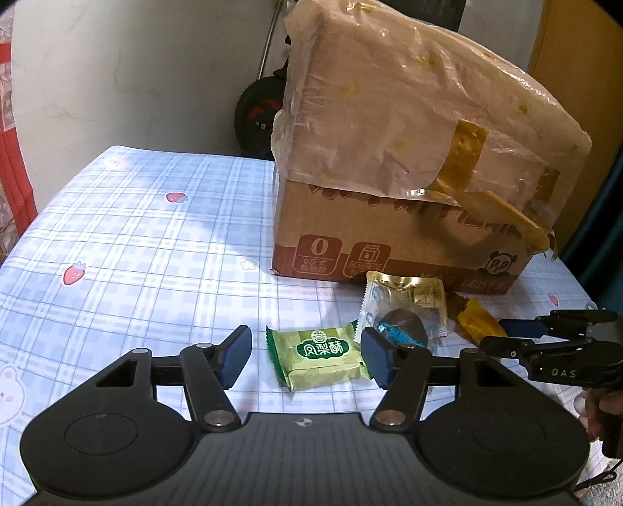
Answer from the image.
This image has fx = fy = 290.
the surface at (287, 346) z distance from camera = 192 millimeters.
measured depth of the surface at (292, 213) = 214 millimeters.
true distance the surface at (165, 53) to the surface at (287, 346) = 1194 millimeters.
